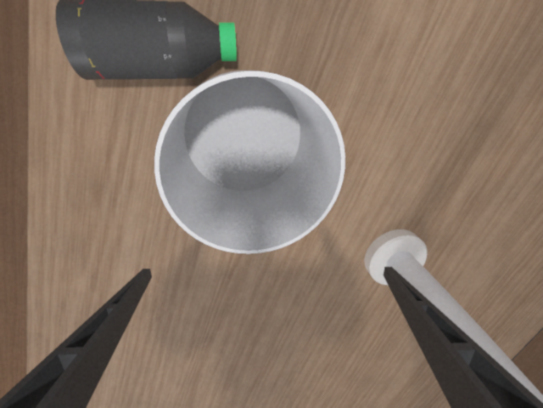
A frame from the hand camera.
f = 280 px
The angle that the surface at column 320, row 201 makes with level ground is 90°.
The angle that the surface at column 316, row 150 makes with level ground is 89°.
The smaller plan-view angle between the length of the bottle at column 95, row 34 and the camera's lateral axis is 0°.
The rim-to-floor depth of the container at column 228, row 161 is 0.123 meters.
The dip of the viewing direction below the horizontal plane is 63°.
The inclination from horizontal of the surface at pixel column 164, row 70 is 49°.
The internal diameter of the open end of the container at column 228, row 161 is 0.133 meters.
